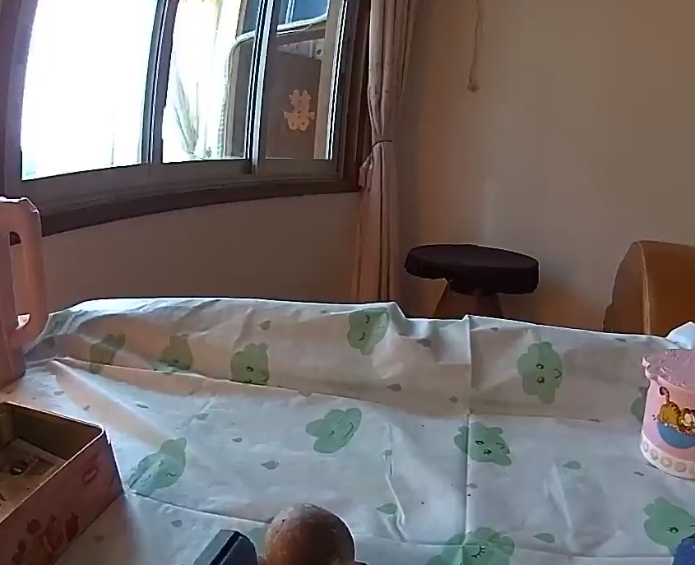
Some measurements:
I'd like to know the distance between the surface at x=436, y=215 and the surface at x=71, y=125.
1.88 m.
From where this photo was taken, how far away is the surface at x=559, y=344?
0.46 m.
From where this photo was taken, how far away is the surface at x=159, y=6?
1.43 m.
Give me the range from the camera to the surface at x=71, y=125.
1.31 m.
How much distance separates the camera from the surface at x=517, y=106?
2.35 m.
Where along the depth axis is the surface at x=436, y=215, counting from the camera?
2.66 m.
